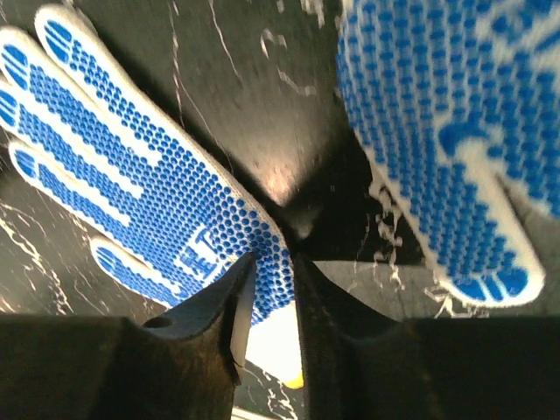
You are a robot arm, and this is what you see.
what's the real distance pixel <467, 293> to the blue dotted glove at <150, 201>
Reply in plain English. Just about 141 mm.
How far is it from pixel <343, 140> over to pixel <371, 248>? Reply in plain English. It's about 46 mm.
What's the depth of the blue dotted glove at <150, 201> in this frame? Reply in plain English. Close to 164 mm.
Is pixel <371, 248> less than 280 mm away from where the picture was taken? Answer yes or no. Yes
